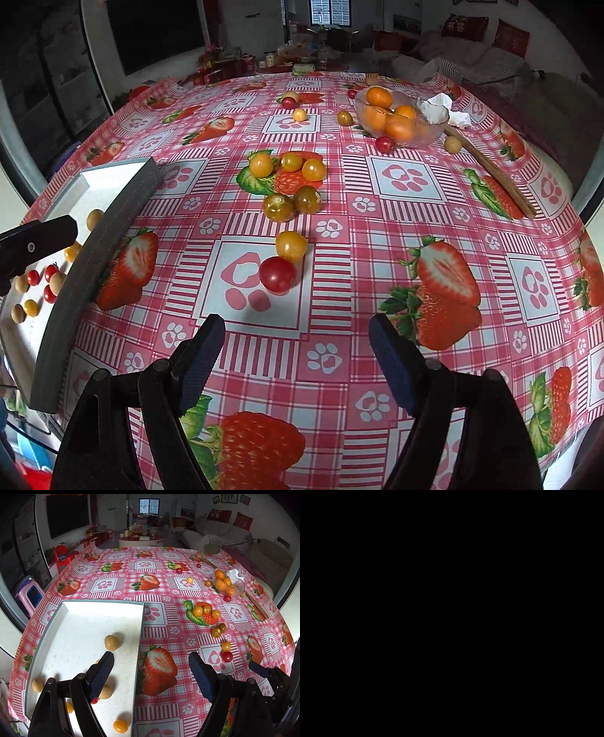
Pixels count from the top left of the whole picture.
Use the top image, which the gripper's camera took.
**please estimate depth for the yellow tomato @ (290, 246)**
~14.5 cm.

**I'd like the distance from the camera to the strawberry-print cloth @ (407, 177).**
~20.5 cm.

**Estimate how far from the lens the red tomato @ (277, 274) is.**
~13.3 cm.

**Compute the depth of the spot at pixel (250, 256) in camera coordinates.**
~16.3 cm.

**Measure the strawberry-print cloth @ (407, 177) to the yellow tomato @ (290, 246), straight line.**
~15.0 cm.

